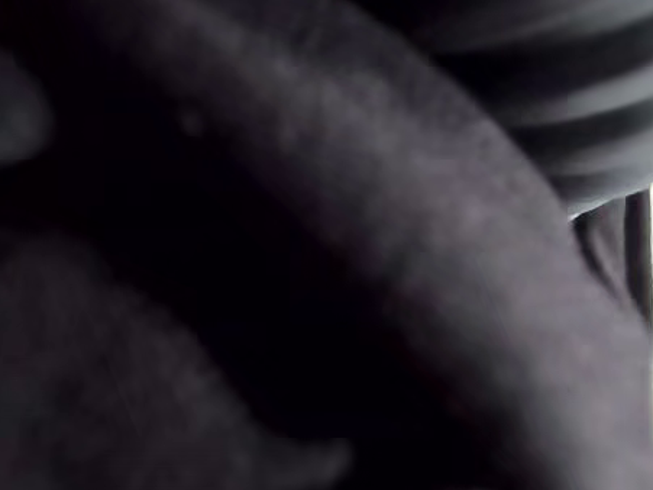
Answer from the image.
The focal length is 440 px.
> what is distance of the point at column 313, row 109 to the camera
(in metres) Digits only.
0.07
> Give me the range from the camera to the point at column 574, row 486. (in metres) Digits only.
0.06
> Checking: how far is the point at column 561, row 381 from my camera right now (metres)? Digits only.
0.07
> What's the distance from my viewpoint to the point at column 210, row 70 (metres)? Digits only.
0.06
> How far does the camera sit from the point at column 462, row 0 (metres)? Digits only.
0.07
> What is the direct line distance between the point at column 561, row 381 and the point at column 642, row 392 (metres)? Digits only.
0.02
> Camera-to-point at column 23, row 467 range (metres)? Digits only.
0.07
